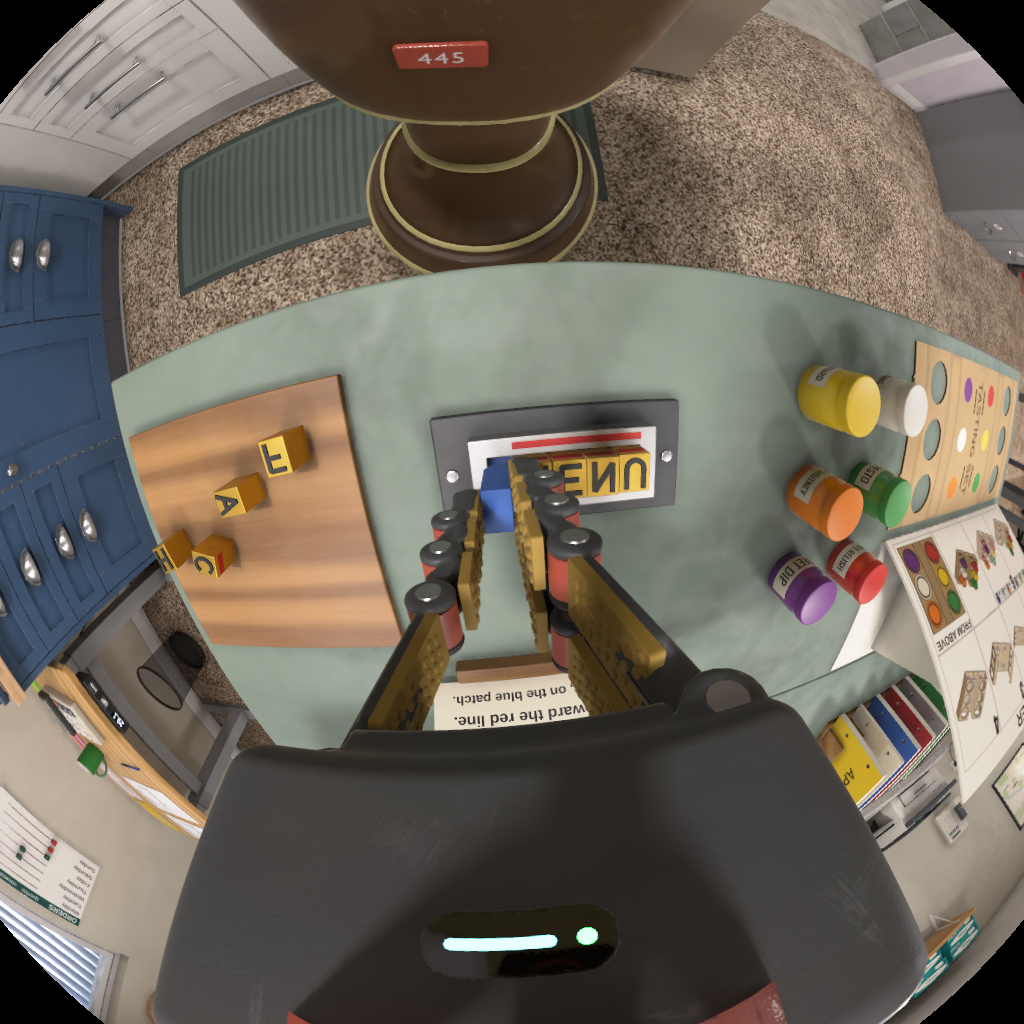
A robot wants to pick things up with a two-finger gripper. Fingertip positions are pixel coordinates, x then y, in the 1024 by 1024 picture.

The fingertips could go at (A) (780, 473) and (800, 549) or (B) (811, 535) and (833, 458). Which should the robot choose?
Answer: B

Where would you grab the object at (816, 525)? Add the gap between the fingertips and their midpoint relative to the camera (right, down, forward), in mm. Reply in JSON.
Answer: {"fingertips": [[801, 534], [836, 461]], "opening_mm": 64, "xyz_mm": [234, -10, 236]}

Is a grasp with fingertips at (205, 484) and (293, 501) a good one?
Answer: Yes

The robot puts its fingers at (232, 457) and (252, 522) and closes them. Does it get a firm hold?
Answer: Yes

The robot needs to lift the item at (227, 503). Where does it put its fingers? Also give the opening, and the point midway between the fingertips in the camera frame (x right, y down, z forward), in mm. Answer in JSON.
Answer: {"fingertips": [[235, 440], [259, 536]], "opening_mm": 67, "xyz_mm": [-173, -14, 217]}

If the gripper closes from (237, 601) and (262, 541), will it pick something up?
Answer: No

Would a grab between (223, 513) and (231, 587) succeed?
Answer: Yes

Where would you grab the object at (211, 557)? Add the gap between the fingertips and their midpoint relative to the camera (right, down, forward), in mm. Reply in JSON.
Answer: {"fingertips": [[209, 578], [233, 518]], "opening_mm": 69, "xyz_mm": [-214, 28, 233]}

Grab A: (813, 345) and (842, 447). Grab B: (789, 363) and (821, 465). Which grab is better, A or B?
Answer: A

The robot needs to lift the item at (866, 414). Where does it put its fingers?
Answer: [[825, 440], [838, 354]]

